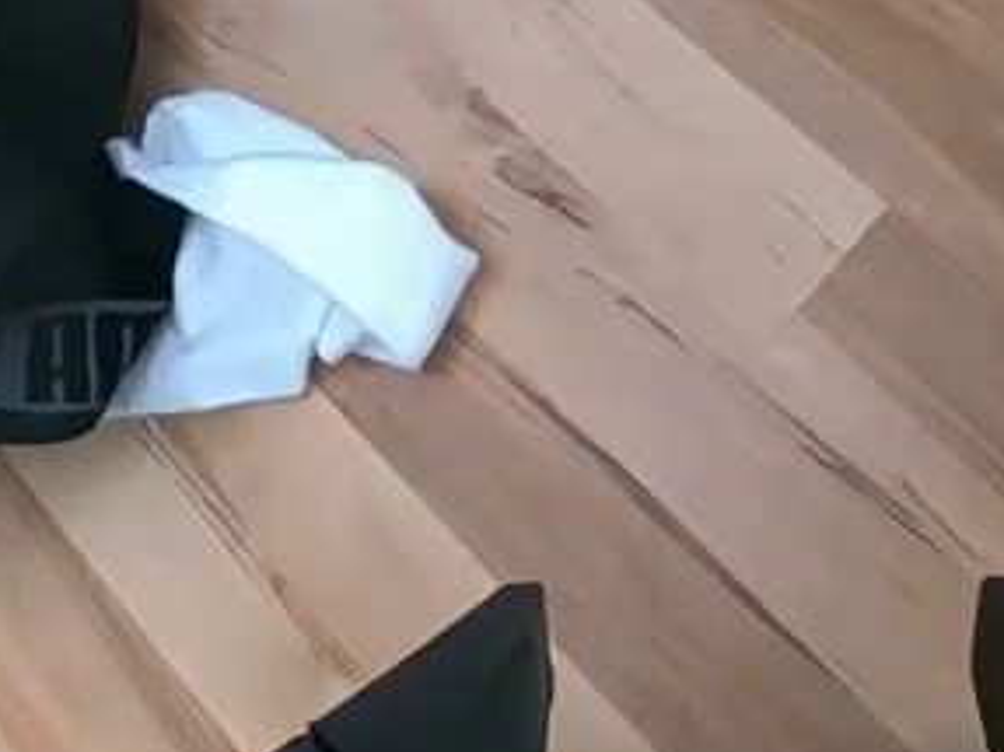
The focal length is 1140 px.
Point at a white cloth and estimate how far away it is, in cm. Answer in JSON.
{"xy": [327, 271], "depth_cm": 28.5}
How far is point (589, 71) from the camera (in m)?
0.290
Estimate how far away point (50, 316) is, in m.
0.298
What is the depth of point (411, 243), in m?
0.286
